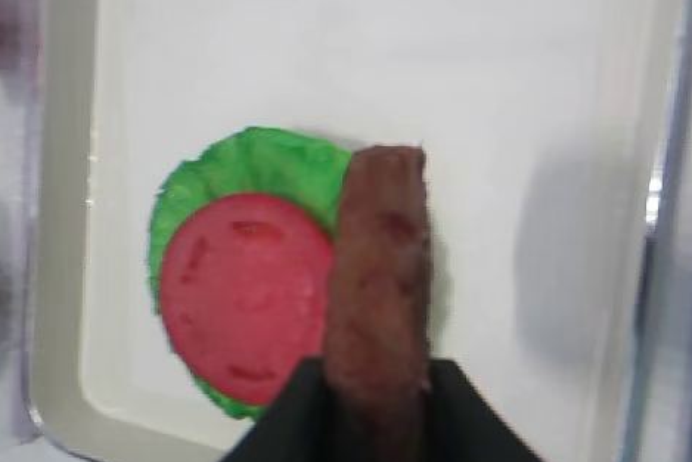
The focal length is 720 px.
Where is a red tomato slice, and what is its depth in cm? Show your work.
Position in the image: (248, 261)
Opposite edges: (230, 396), (255, 194)
Size in the image = √((255 − 230)² + (396 − 194)²) = 204 px
Real size ≈ 8.1 cm
Distance from the camera = focal length × real size ÷ size in the image = 720 × 8.1 ÷ 204 = 28.6 cm
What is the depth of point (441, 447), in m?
0.093
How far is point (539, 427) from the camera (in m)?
0.279
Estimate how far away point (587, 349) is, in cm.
27.0
